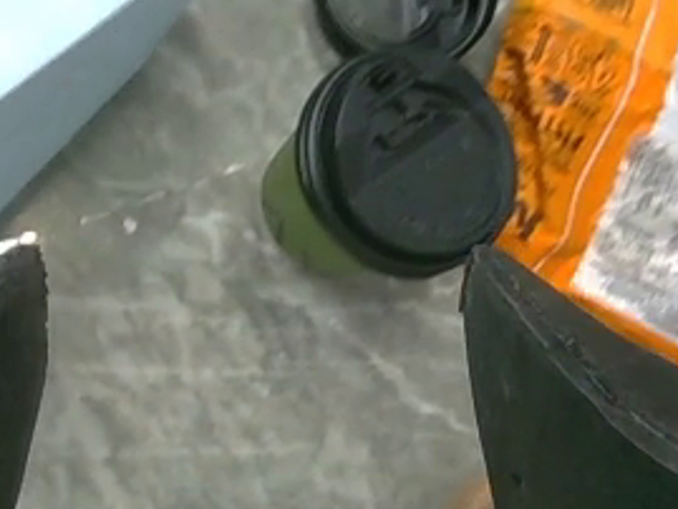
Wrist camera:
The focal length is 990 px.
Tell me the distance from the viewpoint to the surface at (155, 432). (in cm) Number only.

44

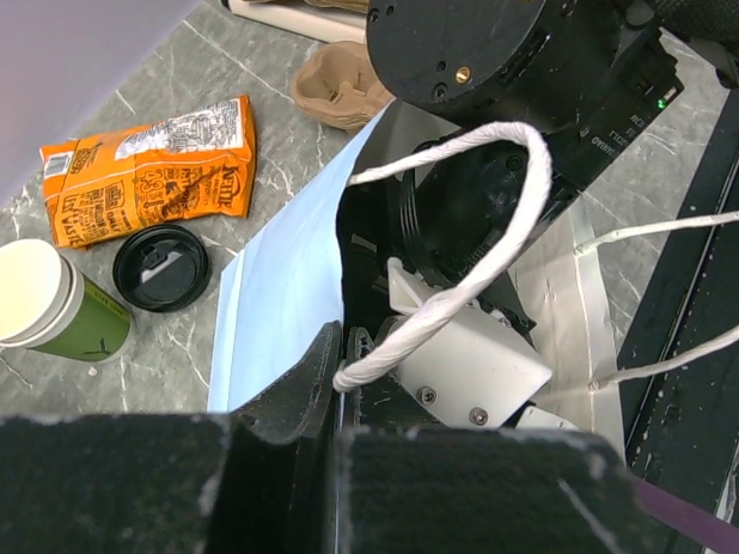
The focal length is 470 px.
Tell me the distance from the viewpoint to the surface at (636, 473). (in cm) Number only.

37

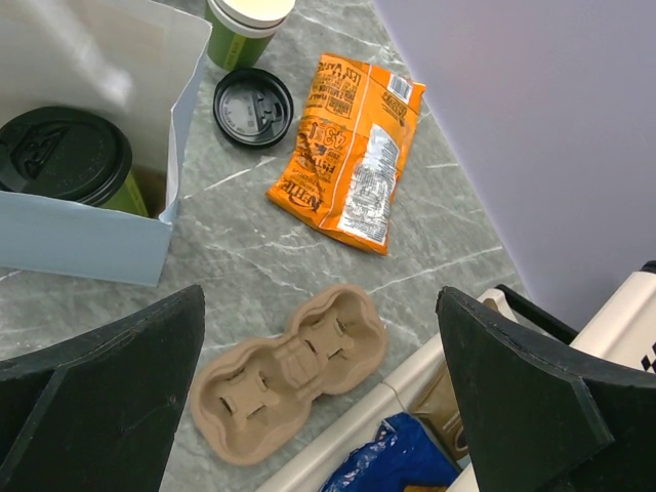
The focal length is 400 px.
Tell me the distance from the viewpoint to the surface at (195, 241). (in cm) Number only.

45

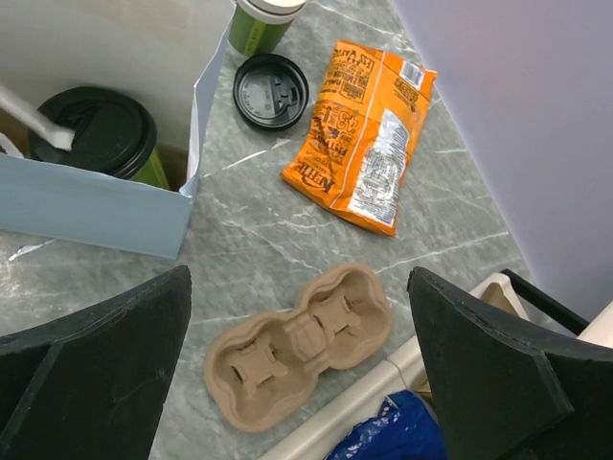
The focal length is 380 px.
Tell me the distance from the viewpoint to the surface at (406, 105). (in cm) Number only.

53

